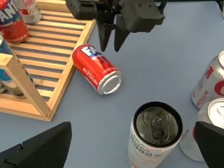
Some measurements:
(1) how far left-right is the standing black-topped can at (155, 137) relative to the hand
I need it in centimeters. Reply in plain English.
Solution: To be in line with the standing black-topped can at (155, 137), the fingertips should slide 3.1 cm to the right.
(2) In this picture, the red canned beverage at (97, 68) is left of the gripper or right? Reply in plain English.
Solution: The lateral correction needed for the red canned beverage at (97, 68) is to the left.
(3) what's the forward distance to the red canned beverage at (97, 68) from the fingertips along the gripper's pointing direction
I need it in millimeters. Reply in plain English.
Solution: The remaining forward travel before the fingers are even with the red canned beverage at (97, 68) is 253 mm.
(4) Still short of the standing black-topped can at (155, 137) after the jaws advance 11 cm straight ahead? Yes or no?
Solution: No
